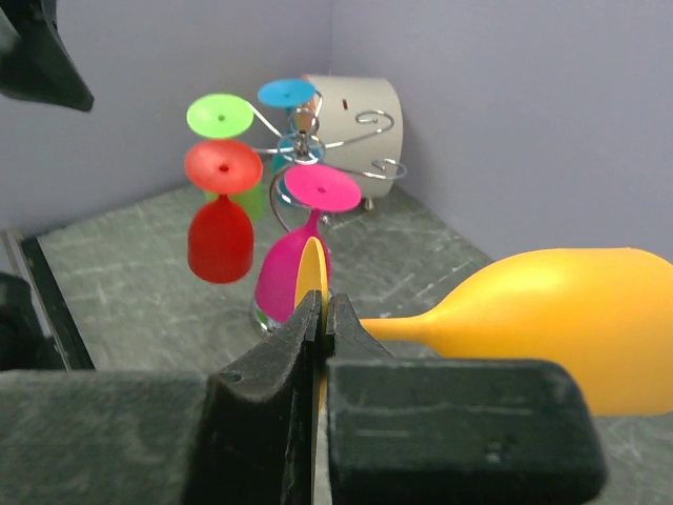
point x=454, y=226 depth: 90.1 centimetres.
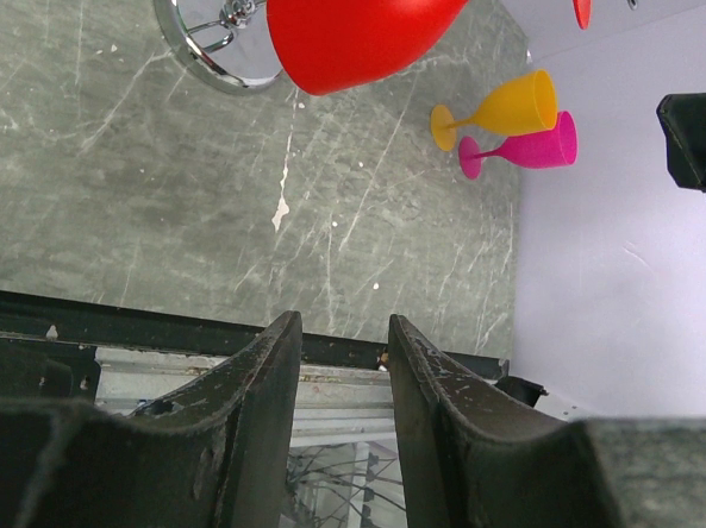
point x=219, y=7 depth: 43.5 centimetres.
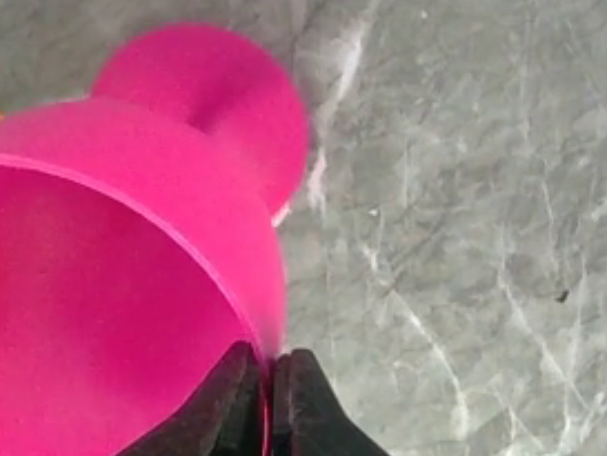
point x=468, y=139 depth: 29.7 centimetres.
